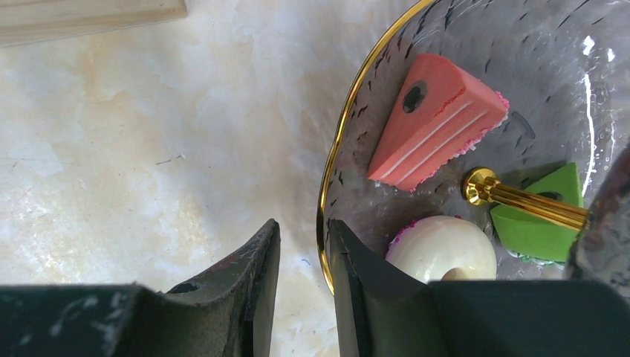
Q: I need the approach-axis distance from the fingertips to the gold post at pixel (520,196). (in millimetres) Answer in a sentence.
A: Depth-wise, along the approach, the gold post at pixel (520,196) lies in front of the fingers by 28 mm.
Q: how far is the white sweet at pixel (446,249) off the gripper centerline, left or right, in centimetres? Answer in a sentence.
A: Taken left-right from the claw, the white sweet at pixel (446,249) is located 7.5 cm right.
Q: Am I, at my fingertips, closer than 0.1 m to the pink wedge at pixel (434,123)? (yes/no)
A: yes
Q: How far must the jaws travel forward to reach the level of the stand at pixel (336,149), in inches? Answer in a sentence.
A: The forward offset of the stand at pixel (336,149) from the gripper's fingertips along the tool axis is 1.8 in.
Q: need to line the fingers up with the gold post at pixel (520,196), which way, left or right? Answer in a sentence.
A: Relative to my fingers, the gold post at pixel (520,196) is on my right.
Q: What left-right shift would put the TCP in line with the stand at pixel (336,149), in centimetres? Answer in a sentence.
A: To be in line with the stand at pixel (336,149), the fingertips should slide 1.6 cm right.
